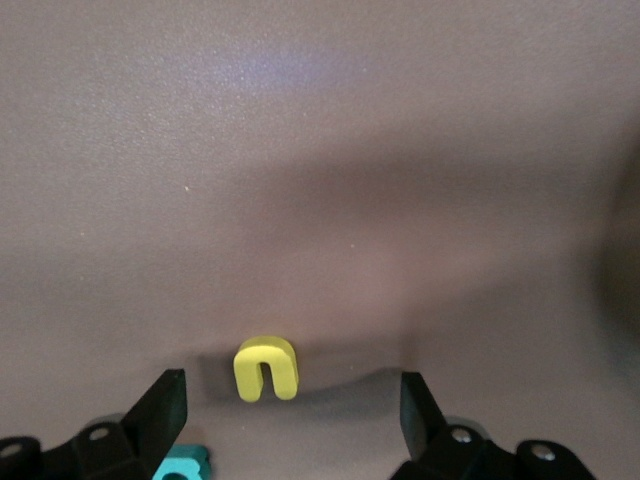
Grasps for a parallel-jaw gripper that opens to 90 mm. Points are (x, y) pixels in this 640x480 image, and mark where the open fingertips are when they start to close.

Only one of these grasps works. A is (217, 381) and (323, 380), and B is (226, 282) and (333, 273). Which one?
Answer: A

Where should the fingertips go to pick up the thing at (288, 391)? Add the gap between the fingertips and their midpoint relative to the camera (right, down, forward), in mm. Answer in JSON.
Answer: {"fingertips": [[211, 365], [325, 362]], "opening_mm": 46, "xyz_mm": [-22, 48, 153]}

